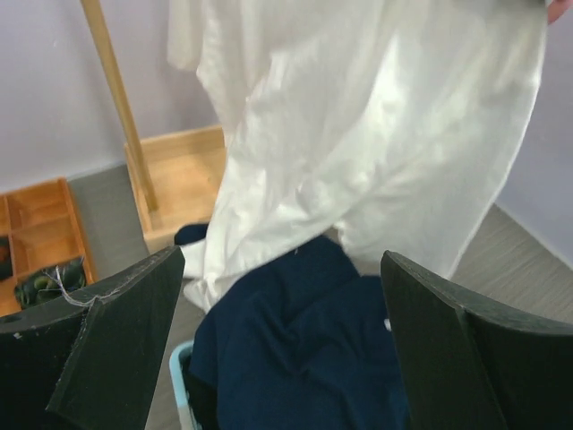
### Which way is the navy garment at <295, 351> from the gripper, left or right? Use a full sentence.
The navy garment at <295, 351> is positioned to the gripper's right.

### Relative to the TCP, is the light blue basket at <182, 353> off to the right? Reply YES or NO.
NO

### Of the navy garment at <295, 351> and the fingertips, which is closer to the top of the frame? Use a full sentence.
The fingertips are closer to the top edge than the navy garment at <295, 351>.

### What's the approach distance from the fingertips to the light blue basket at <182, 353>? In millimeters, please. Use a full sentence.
Measured along the approach axis, the fingertips are short of the light blue basket at <182, 353> by 52 millimeters.

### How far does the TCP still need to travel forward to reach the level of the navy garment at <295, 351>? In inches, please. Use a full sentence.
Along the gripper's pointing direction, the navy garment at <295, 351> lies ahead of the fingertips by 1.1 inches.

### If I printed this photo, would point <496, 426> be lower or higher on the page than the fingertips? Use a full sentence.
In the photo, point <496, 426> appears lower than the fingertips.

